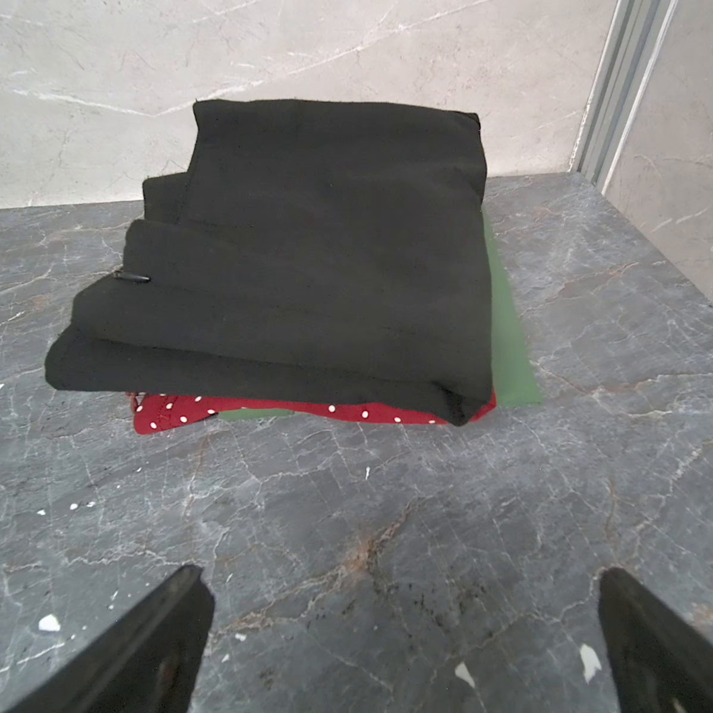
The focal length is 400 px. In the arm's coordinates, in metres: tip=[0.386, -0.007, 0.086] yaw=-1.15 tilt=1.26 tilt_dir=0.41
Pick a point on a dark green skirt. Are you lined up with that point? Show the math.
Dark green skirt: at (514, 346)
Spot straight below the gripper: (405, 659)
Offset right in the image ~ 0.067 m
Offset up in the image ~ 0.153 m
Image right, in the arm's axes = (cos(yaw), sin(yaw)) = (cos(-1.15), sin(-1.15)) = (0.408, -0.913)
Image up, in the arm's axes = (-sin(yaw), cos(yaw)) = (0.913, 0.408)
Move = offset right * image right + offset up * image up = 0.067 * (0.408, -0.913) + 0.153 * (0.913, 0.408) = (0.167, 0.001) m
Goal = tip + move = (0.386, -0.007) + (0.167, 0.001) = (0.553, -0.006) m
Length of the move = sqrt(0.167**2 + 0.001**2) = 0.167 m
Lined up (within 0.02 m)? 0.167 >= 0.02, so no
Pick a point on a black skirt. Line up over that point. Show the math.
Black skirt: at (303, 258)
Spot straight below the gripper: (405, 659)
Offset right in the image ~ -0.053 m
Offset up in the image ~ 0.142 m
Image right, in the arm's axes = (cos(yaw), sin(yaw)) = (cos(-1.15), sin(-1.15)) = (0.408, -0.913)
Image up, in the arm's axes = (-sin(yaw), cos(yaw)) = (0.913, 0.408)
Move = offset right * image right + offset up * image up = -0.053 * (0.408, -0.913) + 0.142 * (0.913, 0.408) = (0.108, 0.106) m
Goal = tip + move = (0.386, -0.007) + (0.108, 0.106) = (0.494, 0.099) m
Length of the move = sqrt(0.108**2 + 0.106**2) = 0.151 m
Lined up already (within 0.02 m)? 0.151 >= 0.02, so no
